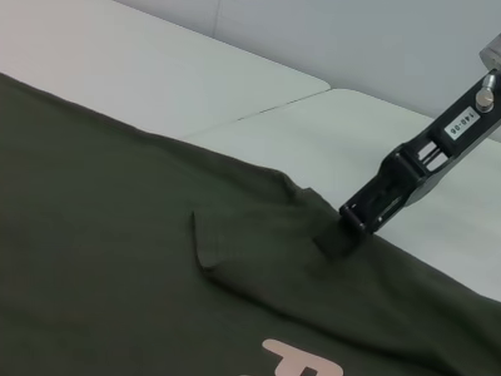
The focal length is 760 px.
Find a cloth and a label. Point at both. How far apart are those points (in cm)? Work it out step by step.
Cloth: pixel (105, 257), depth ≈ 45.4 cm
Label: pixel (467, 117), depth ≈ 46.3 cm
Difference in the image plane ≈ 23.2 cm
Depth difference = 46.3 - 45.4 = 0.9 cm
Straight-line distance = sqrt(difference in the image plane^2 + depth difference^2) = sqrt(23.2^2 + 0.9^2) = 23.2 cm
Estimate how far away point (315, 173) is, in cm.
65.2
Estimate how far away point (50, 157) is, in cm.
56.3
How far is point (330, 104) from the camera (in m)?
0.85
